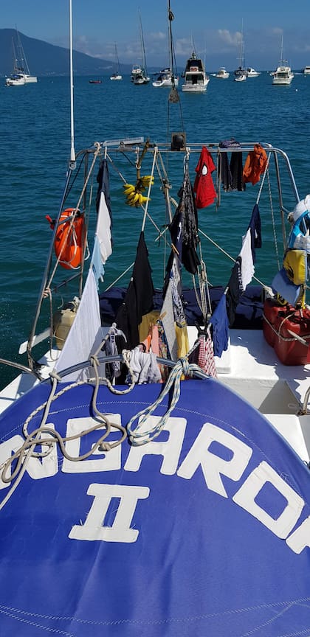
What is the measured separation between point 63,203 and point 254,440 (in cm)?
548

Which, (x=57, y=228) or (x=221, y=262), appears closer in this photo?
(x=57, y=228)

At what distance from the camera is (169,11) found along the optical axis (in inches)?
247

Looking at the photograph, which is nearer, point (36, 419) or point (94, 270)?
point (36, 419)

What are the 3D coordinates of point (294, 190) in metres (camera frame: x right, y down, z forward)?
(2.18, -2.00, 8.12)

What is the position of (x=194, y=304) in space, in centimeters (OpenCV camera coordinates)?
(77, -27, 1013)

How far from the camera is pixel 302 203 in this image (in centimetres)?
741

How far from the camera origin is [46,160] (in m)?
32.5

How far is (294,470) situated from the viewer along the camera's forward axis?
3531mm

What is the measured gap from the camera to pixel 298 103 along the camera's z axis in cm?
6844

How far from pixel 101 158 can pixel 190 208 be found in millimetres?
1717

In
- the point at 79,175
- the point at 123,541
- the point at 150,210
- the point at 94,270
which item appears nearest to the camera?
the point at 123,541

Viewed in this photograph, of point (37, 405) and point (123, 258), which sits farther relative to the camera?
point (123, 258)

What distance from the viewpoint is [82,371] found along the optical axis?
5.36m

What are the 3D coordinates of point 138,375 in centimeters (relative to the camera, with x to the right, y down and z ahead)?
(-14, 48, 434)

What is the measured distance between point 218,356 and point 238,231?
41.9 ft

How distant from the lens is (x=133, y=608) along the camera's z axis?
9.10 feet

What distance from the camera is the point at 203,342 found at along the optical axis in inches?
231

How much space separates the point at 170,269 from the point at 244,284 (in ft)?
5.89

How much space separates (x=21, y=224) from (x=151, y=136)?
19.9 metres

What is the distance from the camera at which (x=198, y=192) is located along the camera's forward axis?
342 inches

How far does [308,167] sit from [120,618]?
28674mm

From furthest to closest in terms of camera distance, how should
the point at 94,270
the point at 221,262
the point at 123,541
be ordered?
1. the point at 221,262
2. the point at 94,270
3. the point at 123,541
